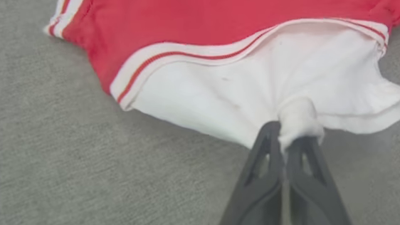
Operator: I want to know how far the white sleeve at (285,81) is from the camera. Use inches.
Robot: 6.3 inches.
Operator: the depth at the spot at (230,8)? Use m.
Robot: 0.239 meters.
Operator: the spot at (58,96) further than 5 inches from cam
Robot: Yep.
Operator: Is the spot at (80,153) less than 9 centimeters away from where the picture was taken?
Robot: Nope.
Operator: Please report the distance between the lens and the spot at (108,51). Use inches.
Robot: 8.9 inches.
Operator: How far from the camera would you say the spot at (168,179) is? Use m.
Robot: 0.193 meters.
